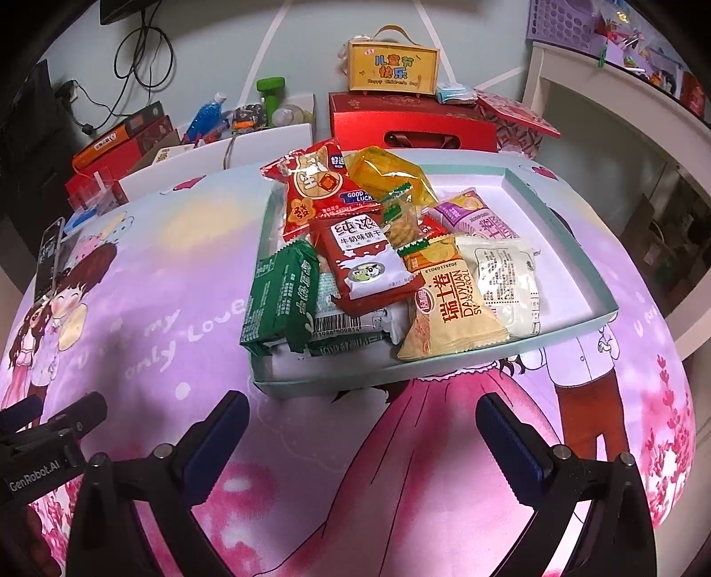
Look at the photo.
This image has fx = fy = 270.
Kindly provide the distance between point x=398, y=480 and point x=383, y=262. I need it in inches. 5.1
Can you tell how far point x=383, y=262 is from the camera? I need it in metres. 0.158
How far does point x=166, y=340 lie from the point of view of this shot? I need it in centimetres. 19.0
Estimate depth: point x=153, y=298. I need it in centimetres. 21.7
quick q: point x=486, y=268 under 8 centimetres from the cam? No
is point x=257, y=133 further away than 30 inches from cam No
